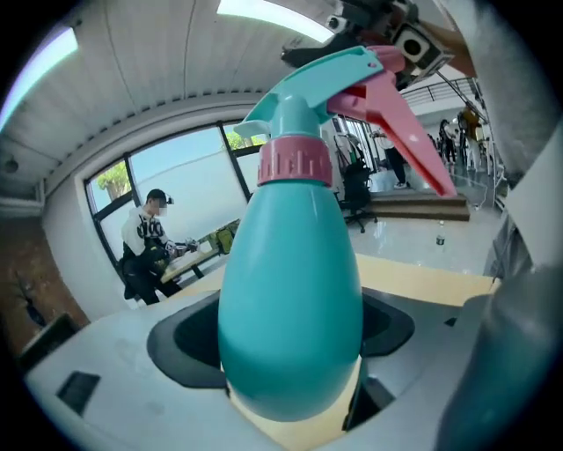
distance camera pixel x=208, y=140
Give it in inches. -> About 75.3 in.
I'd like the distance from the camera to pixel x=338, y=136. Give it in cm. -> Depth: 289.9 cm.
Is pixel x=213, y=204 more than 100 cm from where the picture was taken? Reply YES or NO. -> YES
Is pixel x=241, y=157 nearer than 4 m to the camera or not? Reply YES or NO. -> YES
